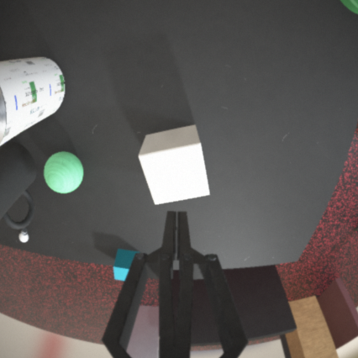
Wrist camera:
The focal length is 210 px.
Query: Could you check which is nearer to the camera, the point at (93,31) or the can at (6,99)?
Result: the can at (6,99)
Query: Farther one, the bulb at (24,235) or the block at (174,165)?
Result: the bulb
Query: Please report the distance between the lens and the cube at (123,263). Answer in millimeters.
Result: 319 millimeters
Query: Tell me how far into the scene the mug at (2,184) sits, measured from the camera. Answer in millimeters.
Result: 190 millimeters
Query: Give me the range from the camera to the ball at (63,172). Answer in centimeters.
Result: 21.4 centimeters
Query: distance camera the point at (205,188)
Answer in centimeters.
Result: 21.1 centimeters
